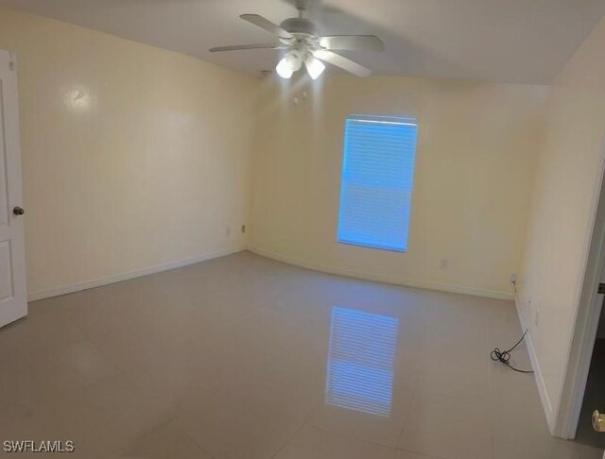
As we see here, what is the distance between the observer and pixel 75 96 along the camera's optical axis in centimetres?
379

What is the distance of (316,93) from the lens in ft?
17.1

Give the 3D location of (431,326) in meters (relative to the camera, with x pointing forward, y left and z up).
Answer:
(3.86, -1.16, -0.87)

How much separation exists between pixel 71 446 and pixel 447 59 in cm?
380

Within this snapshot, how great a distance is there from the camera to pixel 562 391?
2320 millimetres

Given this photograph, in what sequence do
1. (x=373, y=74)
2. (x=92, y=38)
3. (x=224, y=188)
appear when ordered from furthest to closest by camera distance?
1. (x=224, y=188)
2. (x=373, y=74)
3. (x=92, y=38)

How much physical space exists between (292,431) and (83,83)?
3424 mm

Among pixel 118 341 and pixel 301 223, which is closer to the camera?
pixel 118 341

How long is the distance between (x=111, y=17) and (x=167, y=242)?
7.92 ft

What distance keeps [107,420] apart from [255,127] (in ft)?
14.2

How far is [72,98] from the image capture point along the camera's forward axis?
377 centimetres

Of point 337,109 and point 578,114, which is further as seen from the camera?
point 337,109

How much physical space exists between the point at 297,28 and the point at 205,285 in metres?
2.81

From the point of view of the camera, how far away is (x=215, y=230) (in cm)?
557

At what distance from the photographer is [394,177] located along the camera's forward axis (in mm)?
4926

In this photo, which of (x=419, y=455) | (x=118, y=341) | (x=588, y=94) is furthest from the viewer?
(x=118, y=341)

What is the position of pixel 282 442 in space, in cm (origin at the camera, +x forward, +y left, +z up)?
(217, 10, -108)

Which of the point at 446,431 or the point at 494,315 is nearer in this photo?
the point at 446,431

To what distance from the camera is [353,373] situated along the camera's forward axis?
2.94m

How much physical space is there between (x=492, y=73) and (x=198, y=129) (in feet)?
10.5

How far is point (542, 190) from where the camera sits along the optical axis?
12.6 ft

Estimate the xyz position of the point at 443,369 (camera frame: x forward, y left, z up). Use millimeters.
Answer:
(3049, -1005, -999)

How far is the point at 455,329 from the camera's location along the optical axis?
12.5ft
